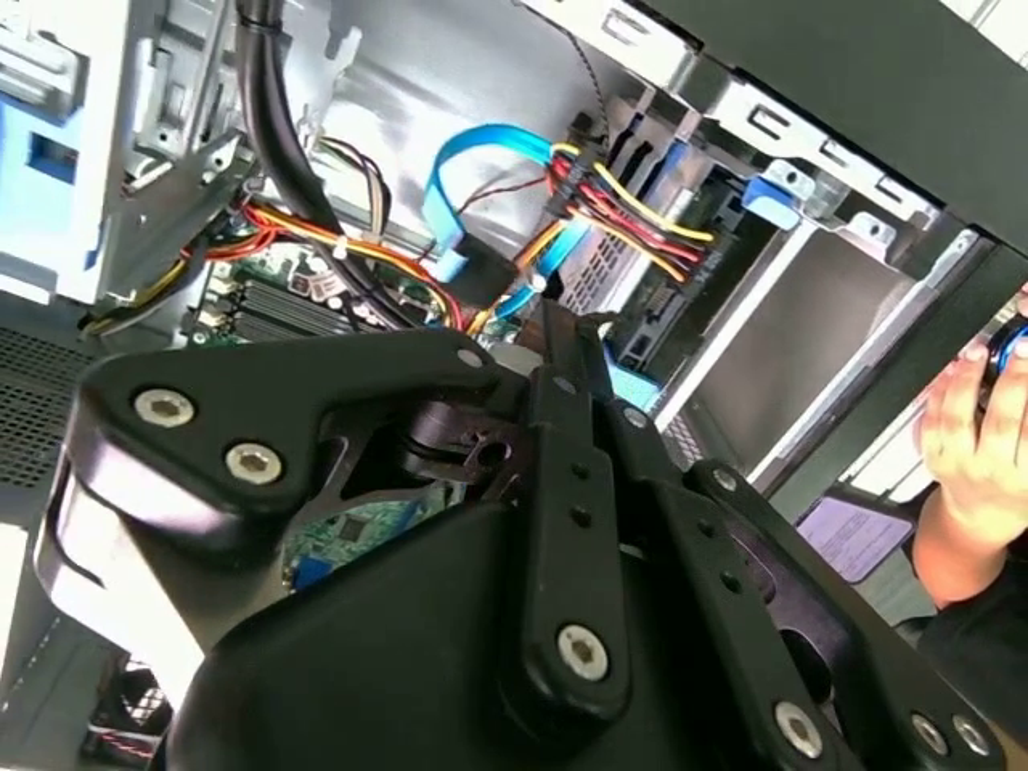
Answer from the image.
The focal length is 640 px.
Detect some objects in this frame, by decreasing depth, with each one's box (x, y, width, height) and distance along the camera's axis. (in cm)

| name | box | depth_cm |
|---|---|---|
| green circuit board | [284, 485, 164, 85] | 44.0 |
| blue flat cable | [496, 220, 95, 98] | 27.3 |
| black sleeved cable | [236, 0, 180, 329] | 20.8 |
| blue flat cable | [422, 124, 129, 159] | 15.8 |

